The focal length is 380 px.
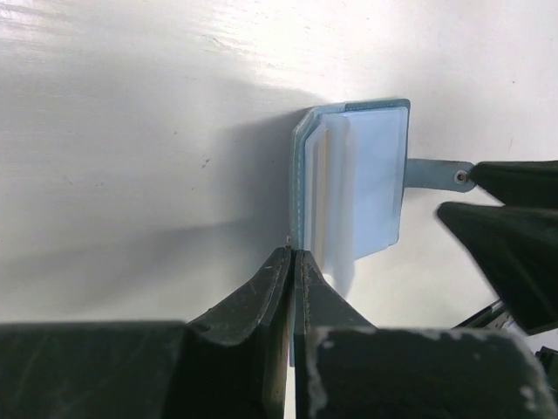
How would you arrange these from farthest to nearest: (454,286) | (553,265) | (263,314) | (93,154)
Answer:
(454,286)
(553,265)
(93,154)
(263,314)

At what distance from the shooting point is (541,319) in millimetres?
178

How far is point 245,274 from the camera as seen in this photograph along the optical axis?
0.202 meters

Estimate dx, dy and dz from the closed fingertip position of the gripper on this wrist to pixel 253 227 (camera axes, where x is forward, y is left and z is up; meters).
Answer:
(0.048, 0.020, 0.009)

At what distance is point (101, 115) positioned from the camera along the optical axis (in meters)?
0.140

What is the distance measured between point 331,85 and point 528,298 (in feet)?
0.499

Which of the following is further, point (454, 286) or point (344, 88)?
point (454, 286)

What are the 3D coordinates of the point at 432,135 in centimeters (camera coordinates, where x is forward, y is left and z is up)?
(27.7, -11.6, 5.6)

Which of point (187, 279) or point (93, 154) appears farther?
point (187, 279)

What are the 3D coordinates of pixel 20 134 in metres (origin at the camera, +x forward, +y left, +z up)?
(0.127, 0.083, 0.024)

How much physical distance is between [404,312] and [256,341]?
0.298 meters

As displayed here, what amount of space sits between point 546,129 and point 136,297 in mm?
486

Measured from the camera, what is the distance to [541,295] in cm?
17.7

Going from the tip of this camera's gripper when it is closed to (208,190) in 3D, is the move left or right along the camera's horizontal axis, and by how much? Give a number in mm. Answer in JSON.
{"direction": "left", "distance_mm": 39}

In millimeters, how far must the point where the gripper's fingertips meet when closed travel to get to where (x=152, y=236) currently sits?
63

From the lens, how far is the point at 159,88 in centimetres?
14.9

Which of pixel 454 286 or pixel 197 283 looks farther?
pixel 454 286

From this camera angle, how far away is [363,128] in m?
0.214

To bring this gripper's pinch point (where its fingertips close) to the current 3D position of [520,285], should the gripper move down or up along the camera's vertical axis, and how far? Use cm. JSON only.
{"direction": "down", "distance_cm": 2.1}

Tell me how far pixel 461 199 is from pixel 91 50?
31.5cm

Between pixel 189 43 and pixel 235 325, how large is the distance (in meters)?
0.119

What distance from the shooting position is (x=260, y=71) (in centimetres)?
17.4

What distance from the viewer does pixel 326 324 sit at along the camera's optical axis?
7.7cm

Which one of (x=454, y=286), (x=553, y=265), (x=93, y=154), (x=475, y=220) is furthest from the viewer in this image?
(x=454, y=286)

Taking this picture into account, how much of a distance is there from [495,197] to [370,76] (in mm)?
107

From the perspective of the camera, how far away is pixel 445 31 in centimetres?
25.2

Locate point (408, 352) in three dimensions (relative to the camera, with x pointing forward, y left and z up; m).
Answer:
(0.032, -0.011, -0.012)
